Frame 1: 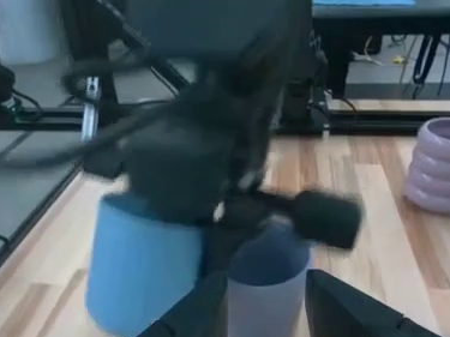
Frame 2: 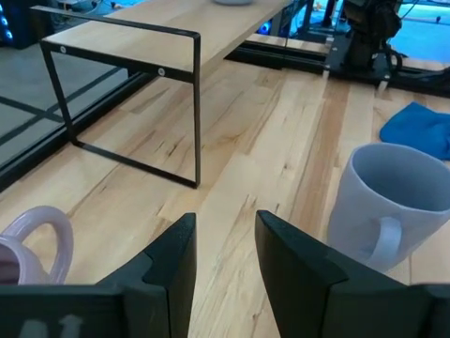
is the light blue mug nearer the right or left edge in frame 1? left
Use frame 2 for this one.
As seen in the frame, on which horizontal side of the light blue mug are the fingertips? left
